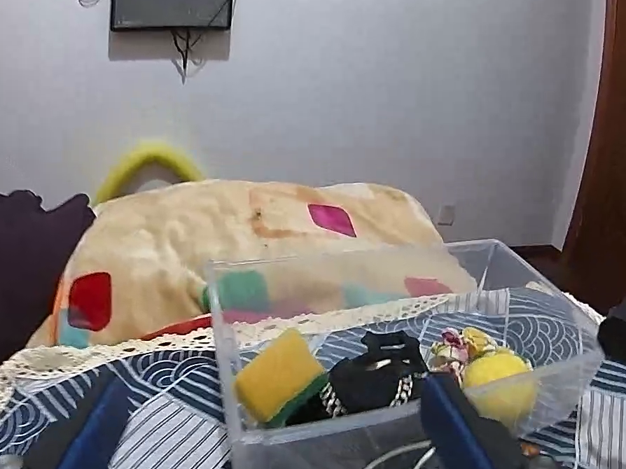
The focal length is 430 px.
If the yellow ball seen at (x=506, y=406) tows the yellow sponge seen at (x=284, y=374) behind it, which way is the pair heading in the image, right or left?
right
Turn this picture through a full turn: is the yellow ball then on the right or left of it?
right
